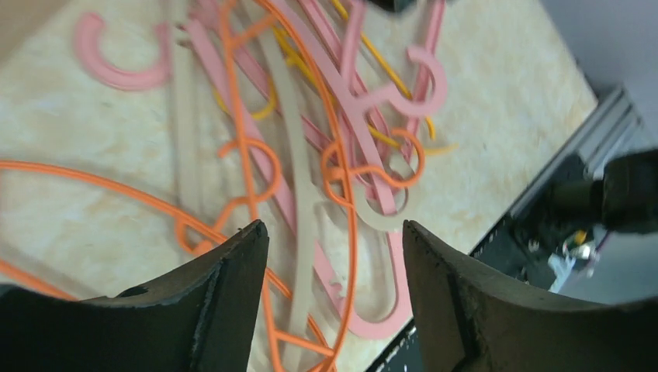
The distance from the camera to the spot at [183, 332] is 0.068 m.
The scene depth at the spot at [205, 110] is 0.308 m.
Of the spot at [145, 156] and the spot at [399, 208], the more remote from the camera is the spot at [399, 208].
The distance between the lens and the spot at [458, 214] is 0.408 m.
